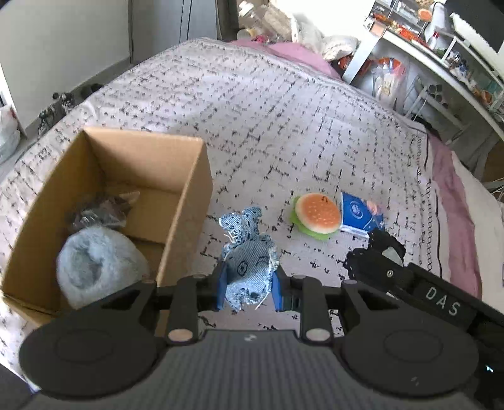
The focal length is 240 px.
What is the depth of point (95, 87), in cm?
98.9
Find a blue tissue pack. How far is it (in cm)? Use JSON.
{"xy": [359, 214], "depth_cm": 27.7}
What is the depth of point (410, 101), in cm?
85.1
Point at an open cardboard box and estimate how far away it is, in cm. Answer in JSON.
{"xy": [186, 202], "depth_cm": 17.5}
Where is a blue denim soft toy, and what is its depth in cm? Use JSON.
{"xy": [248, 261], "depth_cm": 13.7}
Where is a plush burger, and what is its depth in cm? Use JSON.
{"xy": [317, 214], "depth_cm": 25.9}
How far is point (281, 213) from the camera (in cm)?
28.6
